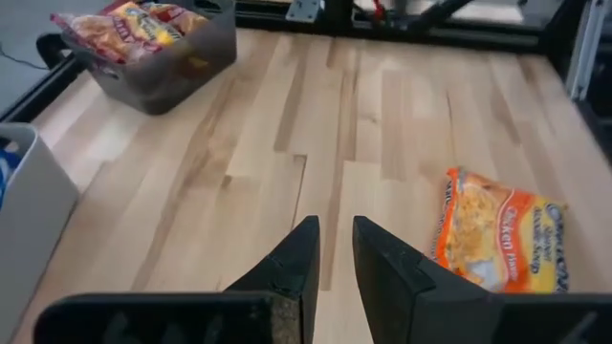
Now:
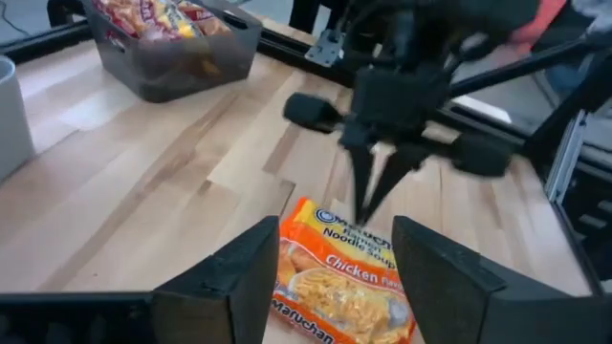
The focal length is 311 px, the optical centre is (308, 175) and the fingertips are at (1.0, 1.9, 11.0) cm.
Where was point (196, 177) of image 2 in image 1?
[216, 175]
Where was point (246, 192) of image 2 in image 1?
[263, 176]
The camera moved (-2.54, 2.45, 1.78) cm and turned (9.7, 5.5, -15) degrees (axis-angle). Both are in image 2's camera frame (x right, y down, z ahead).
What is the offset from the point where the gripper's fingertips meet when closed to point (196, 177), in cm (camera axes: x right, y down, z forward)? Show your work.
Match in image 1: (216, 175)
Lens distortion: small
Without the rotation = (216, 175) rotated by (-9.7, -5.5, 15) degrees = (178, 199)
Shift in y = 199 − 177 = 22 px
Pixels from centre = 199 − 175 = 24 px
Depth = (focal length × move down − pixels from centre × move ahead) / shift = (311 × 2.45 − 24 × 1.78) / 22 = (761.95 − 42.72) / 22 = 719.23 / 22 = 32.7 cm
Right of the camera = (x − centre x) × depth / focal length = (196 − 308) × 32.7 / 311 = -11.8 cm
Down from the camera = (y − centre y) × depth / focal length = (177 − 175) × 32.7 / 311 = 0.2 cm
From the fingertips = (right, down, depth) − fingertips = (-11.8, 0.2, 32.7) − (1.0, 1.9, 11.0) = (-12.8, -1.7, 21.7) cm
Between the fingers? no
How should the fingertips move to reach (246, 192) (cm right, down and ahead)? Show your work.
Match in image 1: (263, 176)
Lens distortion: small
Without the rotation = (263, 176) rotated by (-9.7, -5.5, 15) degrees = (226, 213)
Shift in y = 213 − 192 = 21 px
Pixels from centre = 213 − 175 = 38 px
Depth = (focal length × move down − pixels from centre × move ahead) / shift = (311 × 2.45 − 38 × 1.78) / 21 = (761.95 − 67.64) / 21 = 694.31 / 21 = 33.1 cm
Right of the camera = (x − centre x) × depth / focal length = (246 − 308) × 33.1 / 311 = -6.6 cm
Down from the camera = (y − centre y) × depth / focal length = (192 − 175) × 33.1 / 311 = 1.8 cm
From the fingertips = (right, down, depth) − fingertips = (-6.6, 1.8, 33.1) − (1.0, 1.9, 11.0) = (-7.6, -0.1, 22.1) cm
Between the fingers? no
